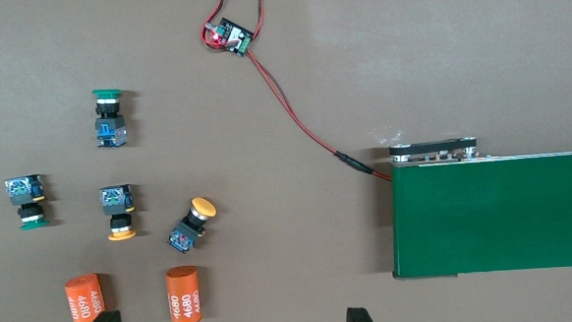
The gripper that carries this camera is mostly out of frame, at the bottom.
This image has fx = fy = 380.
fingers to the small circuit board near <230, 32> how far
Answer in inches. Just the number.
17.1
How much left-right adjustment before the fingers are lined up with the orange cylinder near <182, 280> in inches? Just the number. Count right as positive.
-4.0
In gripper-forward terms, how far away is the orange cylinder near <182, 280> from the tips in inches? Just the number.
14.7
